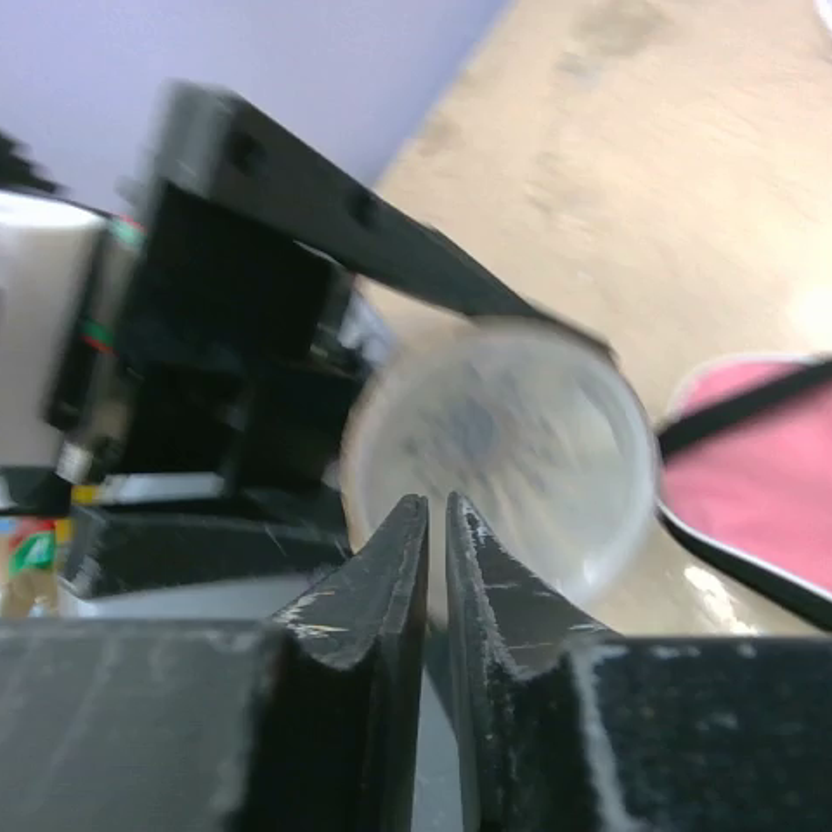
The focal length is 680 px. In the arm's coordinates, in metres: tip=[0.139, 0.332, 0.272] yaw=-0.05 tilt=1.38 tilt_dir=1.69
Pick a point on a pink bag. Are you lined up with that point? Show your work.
Pink bag: at (824, 477)
Going straight down, the gripper lands at: (794, 636)
Error right in the image ≈ 0.035 m
Error up in the image ≈ 0.064 m
Image right, in the arm's axes = (cos(yaw), sin(yaw)) = (cos(-0.05), sin(-0.05)) = (0.999, -0.050)
Image up, in the arm's axes = (-sin(yaw), cos(yaw)) = (0.050, 0.999)
Move = error right × image right + error up × image up = 0.035 × (0.999, -0.050) + 0.064 × (0.050, 0.999) = (0.038, 0.062) m
Goal = tip + move = (0.139, 0.332) + (0.038, 0.062) = (0.177, 0.394) m
Length of the move = √(0.038² + 0.062²) = 0.073 m
Lined up (within 0.02 m)? 0.073 ≥ 0.02, so no
